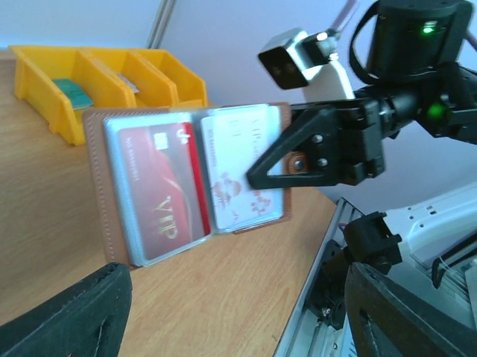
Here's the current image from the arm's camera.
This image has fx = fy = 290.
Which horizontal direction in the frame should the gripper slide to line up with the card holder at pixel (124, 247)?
Left

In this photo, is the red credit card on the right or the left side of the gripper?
Left

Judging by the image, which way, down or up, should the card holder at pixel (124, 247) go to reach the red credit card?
Up

